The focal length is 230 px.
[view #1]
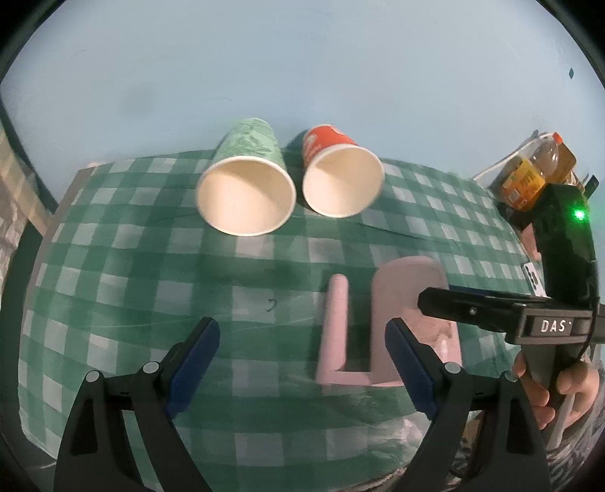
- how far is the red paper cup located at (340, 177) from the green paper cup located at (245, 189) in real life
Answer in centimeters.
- Going straight from the green paper cup located at (245, 189) to the red paper cup located at (340, 177) covers 11.3cm.
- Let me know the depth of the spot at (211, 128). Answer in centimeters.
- The depth of the spot at (211, 128) is 26.4cm.
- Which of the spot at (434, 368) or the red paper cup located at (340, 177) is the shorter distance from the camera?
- In the depth comparison of the spot at (434, 368) and the red paper cup located at (340, 177), the closer one is the spot at (434, 368).
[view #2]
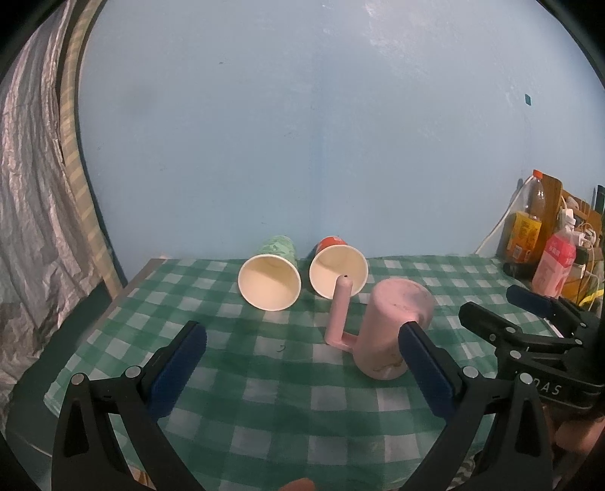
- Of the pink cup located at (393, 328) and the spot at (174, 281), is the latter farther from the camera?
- yes
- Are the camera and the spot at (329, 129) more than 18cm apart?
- yes
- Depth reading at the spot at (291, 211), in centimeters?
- The spot at (291, 211) is at a depth of 42.5cm.
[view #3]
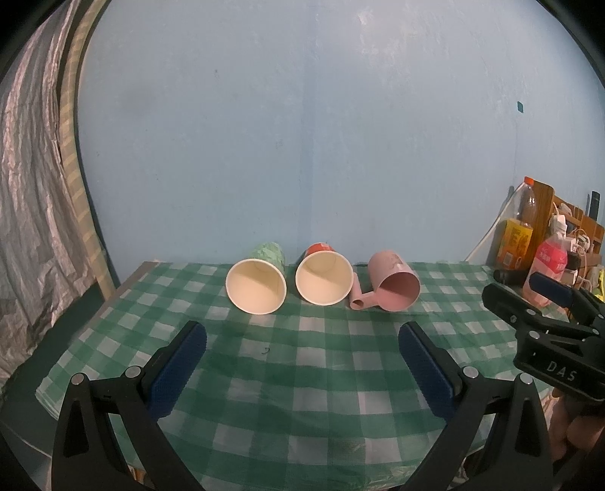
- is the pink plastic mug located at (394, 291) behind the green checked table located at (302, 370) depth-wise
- yes
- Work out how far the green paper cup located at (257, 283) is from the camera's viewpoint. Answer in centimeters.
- The distance between the lens and the green paper cup located at (257, 283) is 37.2cm.
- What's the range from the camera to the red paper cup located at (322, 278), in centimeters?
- From the look of it, the red paper cup located at (322, 278) is 39.2cm from the camera.
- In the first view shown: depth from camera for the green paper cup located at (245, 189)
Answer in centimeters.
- Seen from the camera, the green paper cup located at (245, 189) lies at a depth of 23.5cm.
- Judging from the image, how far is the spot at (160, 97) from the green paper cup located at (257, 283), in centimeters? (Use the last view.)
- Going straight from the spot at (160, 97) to the green paper cup located at (257, 283) covers 41.1cm.
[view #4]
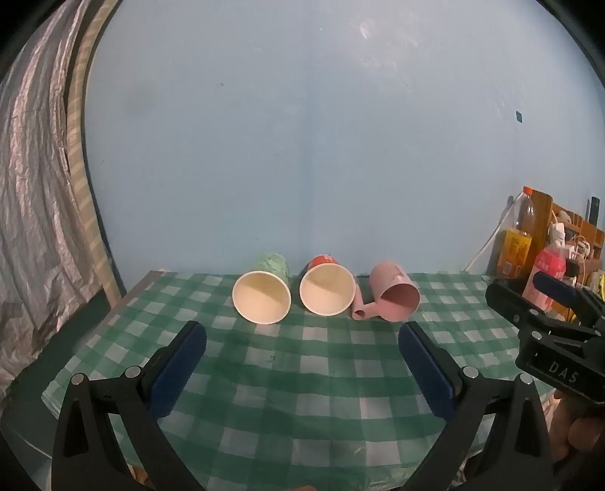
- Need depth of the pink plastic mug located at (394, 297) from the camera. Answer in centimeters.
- Seen from the camera, the pink plastic mug located at (394, 297) lies at a depth of 37.2cm.
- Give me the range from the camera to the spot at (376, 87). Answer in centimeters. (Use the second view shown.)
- The distance from the camera to the spot at (376, 87) is 31.6cm.
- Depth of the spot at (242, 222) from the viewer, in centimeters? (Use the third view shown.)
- The camera depth at the spot at (242, 222) is 43.4cm.
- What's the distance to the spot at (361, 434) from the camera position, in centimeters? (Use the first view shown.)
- Along the camera's viewing axis, the spot at (361, 434) is 14.3cm out.
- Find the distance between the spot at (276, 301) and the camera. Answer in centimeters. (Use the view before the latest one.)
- The distance from the camera to the spot at (276, 301) is 33.4cm.
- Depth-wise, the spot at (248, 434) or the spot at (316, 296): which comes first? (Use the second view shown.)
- Comparing how far the spot at (248, 434) and the spot at (316, 296) are from the camera, the nearer is the spot at (248, 434).
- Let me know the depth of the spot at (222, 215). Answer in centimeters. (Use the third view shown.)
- The camera is separated from the spot at (222, 215) by 42.6cm.
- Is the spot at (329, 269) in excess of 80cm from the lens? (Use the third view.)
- no
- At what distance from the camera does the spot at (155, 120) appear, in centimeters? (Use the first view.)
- The camera depth at the spot at (155, 120) is 22.7cm.
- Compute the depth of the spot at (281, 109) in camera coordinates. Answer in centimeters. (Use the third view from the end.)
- Seen from the camera, the spot at (281, 109) lies at a depth of 33.9cm.
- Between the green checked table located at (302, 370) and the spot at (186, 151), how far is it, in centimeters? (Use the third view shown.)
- Taking depth into account, the spot at (186, 151) and the green checked table located at (302, 370) are 41.1cm apart.
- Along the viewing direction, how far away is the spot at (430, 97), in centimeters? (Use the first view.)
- Relative to the camera, the spot at (430, 97) sits at a depth of 25.1cm.
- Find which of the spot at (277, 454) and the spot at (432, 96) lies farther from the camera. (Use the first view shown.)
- When the spot at (277, 454) and the spot at (432, 96) are compared by camera distance, the farther is the spot at (432, 96).
